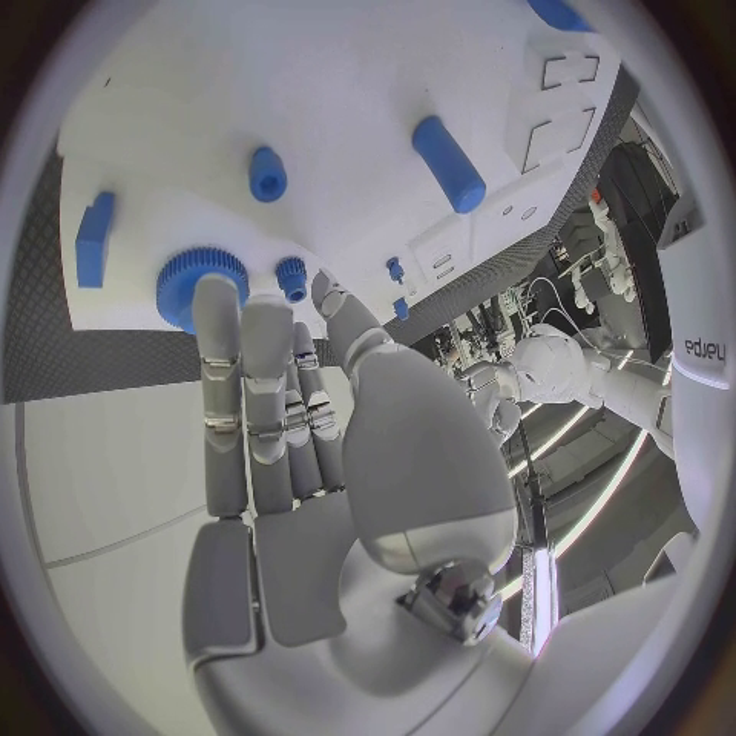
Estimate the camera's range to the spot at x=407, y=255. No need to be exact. 0.20 metres
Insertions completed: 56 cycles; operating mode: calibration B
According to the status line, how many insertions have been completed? 56 cycles
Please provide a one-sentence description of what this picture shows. A grey robotic hand reaches towards a white board fitted with blue gears, pegs and other blue parts, while a white robotic arm and assorted equipment are visible in the background.
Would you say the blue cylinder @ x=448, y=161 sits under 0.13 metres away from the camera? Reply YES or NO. YES
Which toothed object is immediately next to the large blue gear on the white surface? A smaller blue gear
